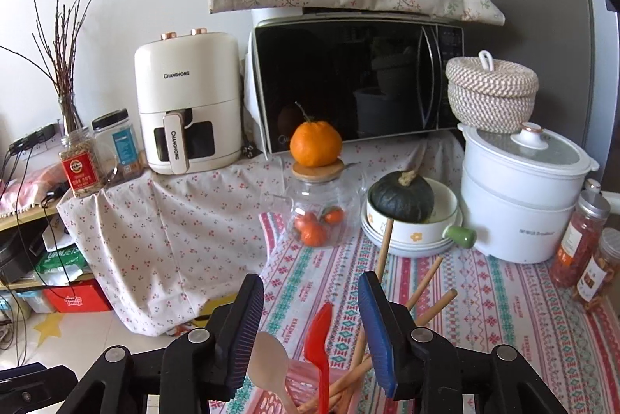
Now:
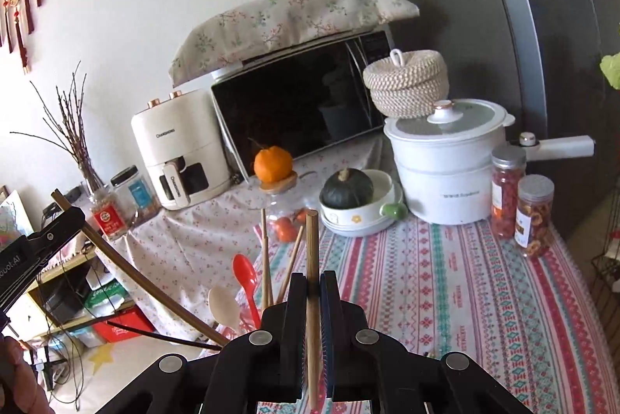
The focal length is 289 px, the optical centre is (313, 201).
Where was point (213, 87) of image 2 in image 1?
[257, 30]
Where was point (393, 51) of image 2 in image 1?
[483, 53]
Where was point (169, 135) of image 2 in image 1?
[181, 78]
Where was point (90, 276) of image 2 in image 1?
[47, 234]
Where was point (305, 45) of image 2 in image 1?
[378, 14]
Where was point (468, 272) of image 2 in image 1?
[534, 321]
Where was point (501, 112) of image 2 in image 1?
[584, 154]
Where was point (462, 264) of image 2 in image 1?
[527, 311]
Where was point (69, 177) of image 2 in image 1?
[47, 111]
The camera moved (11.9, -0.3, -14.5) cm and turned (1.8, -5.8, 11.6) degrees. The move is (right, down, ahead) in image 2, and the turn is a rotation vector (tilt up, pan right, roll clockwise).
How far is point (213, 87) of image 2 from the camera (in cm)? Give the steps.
Match in image 1: (257, 30)
Lens distortion: too large to triangulate
Estimated depth: about 59.5 cm
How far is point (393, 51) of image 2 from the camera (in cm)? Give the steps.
Match in image 1: (483, 53)
Lens distortion: too large to triangulate
Estimated depth: about 52.4 cm
